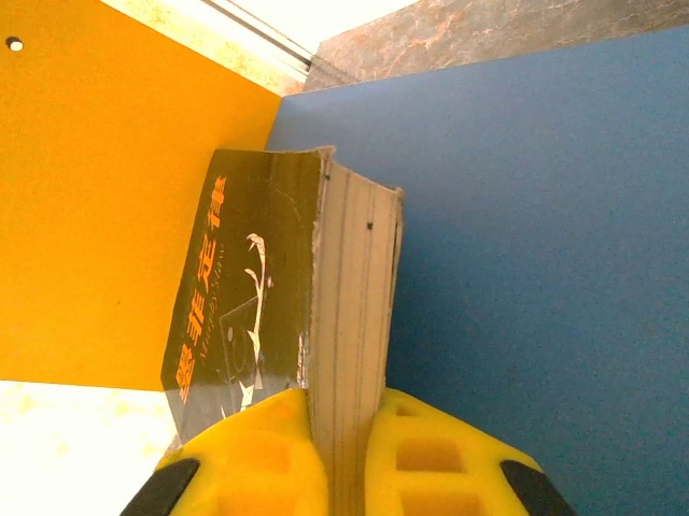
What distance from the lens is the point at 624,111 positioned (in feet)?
0.299

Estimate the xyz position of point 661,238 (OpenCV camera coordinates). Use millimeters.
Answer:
(59, -3, 79)

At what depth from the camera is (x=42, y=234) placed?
8.44 inches

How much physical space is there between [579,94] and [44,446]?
787 mm

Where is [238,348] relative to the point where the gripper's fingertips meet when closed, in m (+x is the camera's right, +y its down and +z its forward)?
(-0.038, -0.003, 0.049)

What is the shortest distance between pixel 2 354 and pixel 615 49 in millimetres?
287

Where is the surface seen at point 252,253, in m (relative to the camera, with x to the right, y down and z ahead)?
(-0.033, 0.000, 0.142)

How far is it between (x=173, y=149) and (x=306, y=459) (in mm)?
216

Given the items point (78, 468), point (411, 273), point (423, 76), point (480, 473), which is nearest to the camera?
point (480, 473)

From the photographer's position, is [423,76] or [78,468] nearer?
[423,76]

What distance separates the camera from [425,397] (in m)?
0.114

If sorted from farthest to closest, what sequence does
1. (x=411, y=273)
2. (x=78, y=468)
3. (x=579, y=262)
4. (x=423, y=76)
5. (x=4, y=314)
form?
(x=78, y=468), (x=4, y=314), (x=423, y=76), (x=411, y=273), (x=579, y=262)

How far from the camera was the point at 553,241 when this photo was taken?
0.096 metres

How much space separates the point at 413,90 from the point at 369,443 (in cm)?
12.7

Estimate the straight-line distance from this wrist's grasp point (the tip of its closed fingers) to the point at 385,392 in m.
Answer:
0.011

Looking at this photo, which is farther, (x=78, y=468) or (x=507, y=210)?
(x=78, y=468)

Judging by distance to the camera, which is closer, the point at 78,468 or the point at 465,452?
the point at 465,452

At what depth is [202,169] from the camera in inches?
9.73

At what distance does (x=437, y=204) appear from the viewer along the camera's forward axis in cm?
12.9

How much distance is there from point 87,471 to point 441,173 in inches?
30.49

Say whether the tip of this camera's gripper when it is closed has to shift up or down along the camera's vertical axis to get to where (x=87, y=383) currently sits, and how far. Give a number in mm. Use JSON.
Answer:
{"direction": "down", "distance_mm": 39}

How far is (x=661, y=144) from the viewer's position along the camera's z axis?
83mm

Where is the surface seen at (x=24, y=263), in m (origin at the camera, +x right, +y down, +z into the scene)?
(-0.166, 0.005, 0.213)

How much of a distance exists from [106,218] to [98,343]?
0.072 metres

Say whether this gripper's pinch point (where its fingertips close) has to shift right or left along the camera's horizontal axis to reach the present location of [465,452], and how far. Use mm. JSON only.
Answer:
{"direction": "right", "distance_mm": 18}

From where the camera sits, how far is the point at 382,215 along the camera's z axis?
0.248ft

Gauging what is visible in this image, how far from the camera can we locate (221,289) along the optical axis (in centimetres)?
17.1
